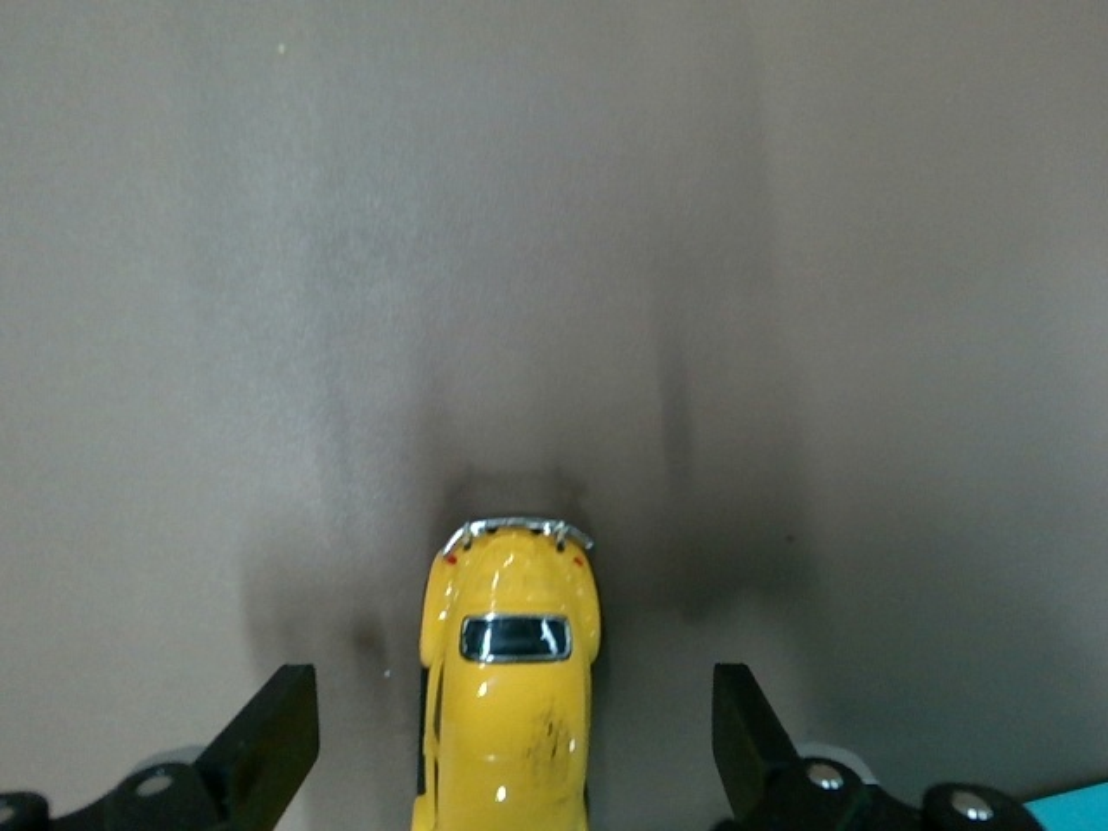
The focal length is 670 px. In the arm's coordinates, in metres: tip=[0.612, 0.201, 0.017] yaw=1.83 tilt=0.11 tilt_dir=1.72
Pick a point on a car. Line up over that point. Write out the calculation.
Car: pixel (506, 674)
Going straight down, the gripper lands at: (517, 676)
Offset right in the picture ≈ -0.003 m
Offset up in the picture ≈ 0.008 m
Picture right, in the arm's axes = (cos(yaw), sin(yaw)) = (cos(1.83), sin(1.83)) = (-0.256, 0.967)
Picture up, in the arm's axes = (-sin(yaw), cos(yaw)) = (-0.967, -0.256)
Move = offset right × picture right + offset up × picture up = -0.003 × (-0.256, 0.967) + 0.008 × (-0.967, -0.256) = (-0.007, -0.005) m
Goal = tip + move = (0.612, 0.201) + (-0.007, -0.005) = (0.605, 0.196) m
Length of the move = √((-0.007)² + (-0.005)²) = 0.009 m
Lined up already (within 0.02 m)? 0.009 < 0.02, so yes
